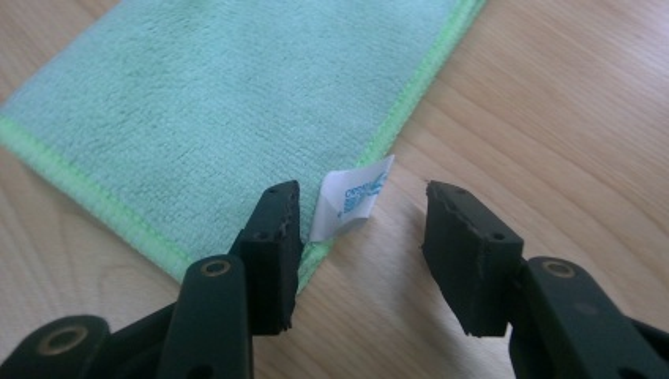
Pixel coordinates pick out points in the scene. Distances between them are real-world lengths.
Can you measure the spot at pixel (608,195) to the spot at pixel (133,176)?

15.5 centimeters.

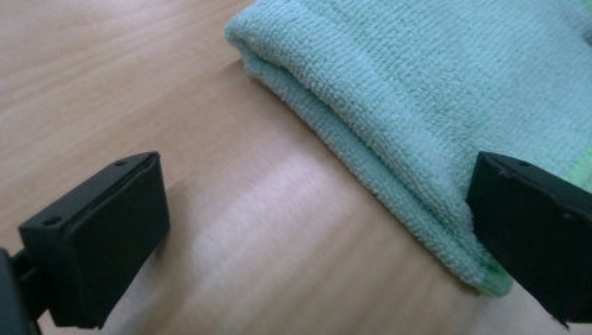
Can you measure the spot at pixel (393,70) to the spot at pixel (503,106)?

3.8 centimeters.

